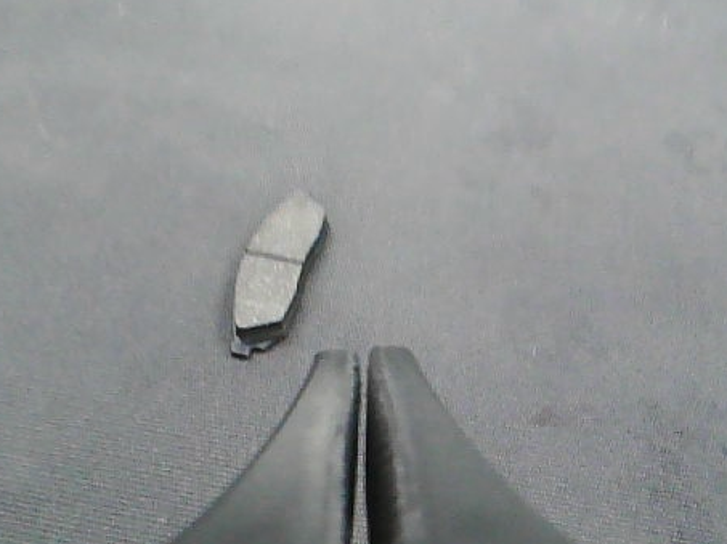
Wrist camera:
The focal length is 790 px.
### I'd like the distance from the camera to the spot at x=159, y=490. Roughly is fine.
It's roughly 36cm from the lens.

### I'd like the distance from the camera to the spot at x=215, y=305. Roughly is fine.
It's roughly 42cm from the lens.

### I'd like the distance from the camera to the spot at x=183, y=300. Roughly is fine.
It's roughly 42cm from the lens.

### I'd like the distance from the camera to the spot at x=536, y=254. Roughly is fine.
It's roughly 46cm from the lens.

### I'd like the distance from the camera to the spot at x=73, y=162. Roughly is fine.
It's roughly 49cm from the lens.

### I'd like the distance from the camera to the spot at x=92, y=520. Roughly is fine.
It's roughly 35cm from the lens.

